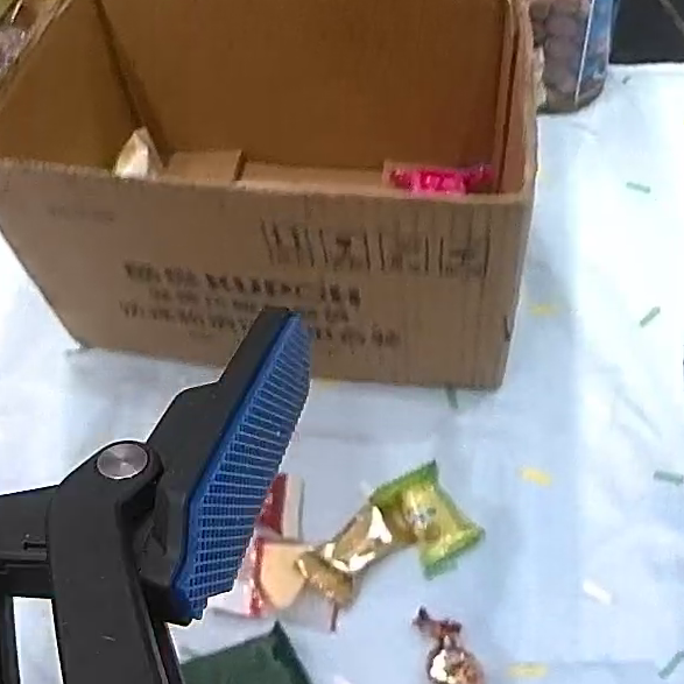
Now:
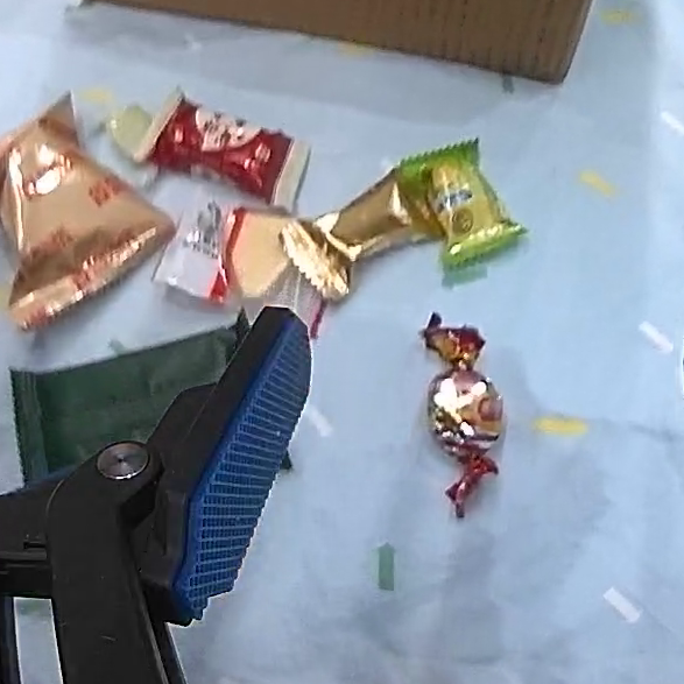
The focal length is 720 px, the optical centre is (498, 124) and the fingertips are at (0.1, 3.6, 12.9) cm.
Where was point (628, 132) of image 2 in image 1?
[558, 423]
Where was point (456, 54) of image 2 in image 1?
[406, 380]
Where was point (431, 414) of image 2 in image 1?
[430, 677]
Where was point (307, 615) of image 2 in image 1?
out of view
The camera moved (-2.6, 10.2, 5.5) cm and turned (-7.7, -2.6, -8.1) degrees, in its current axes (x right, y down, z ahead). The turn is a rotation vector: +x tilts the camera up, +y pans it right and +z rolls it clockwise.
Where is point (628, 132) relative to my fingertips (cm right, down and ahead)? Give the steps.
Same point in image 1: (558, 423)
Lens distortion: too large to triangulate
Depth by eye ≈ 29.2 cm
Right of the camera = (x − centre x) × depth ÷ focal length = (628 − 498) × 29.2 ÷ 720 = 5.3 cm
Down from the camera = (y − centre y) × depth ÷ focal length = (132 − 124) × 29.2 ÷ 720 = 0.3 cm
Offset = (right, down, depth) − fingertips = (5.3, 0.3, 29.2) − (0.1, 3.6, 12.9) = (5.2, -3.3, 16.3) cm
Is that point where the fingertips would close? no
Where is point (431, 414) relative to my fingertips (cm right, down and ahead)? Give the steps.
Same point in image 1: (430, 677)
Lens distortion: too large to triangulate
Depth by eye ≈ 20.6 cm
Right of the camera ≈ -2.0 cm
Down from the camera ≈ 8.8 cm
Offset = (right, down, depth) − fingertips = (-2.0, 8.8, 20.6) − (0.1, 3.6, 12.9) = (-2.1, 5.2, 7.7) cm
Is that point where the fingertips would close? no
